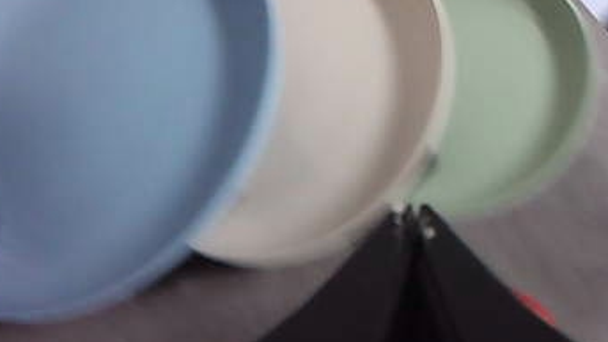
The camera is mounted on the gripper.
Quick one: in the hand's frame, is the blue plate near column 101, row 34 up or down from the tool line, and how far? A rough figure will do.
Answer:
down 5 cm
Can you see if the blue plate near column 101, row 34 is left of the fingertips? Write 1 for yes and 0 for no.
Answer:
1
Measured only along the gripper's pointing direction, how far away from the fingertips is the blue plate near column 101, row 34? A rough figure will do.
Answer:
~25 cm
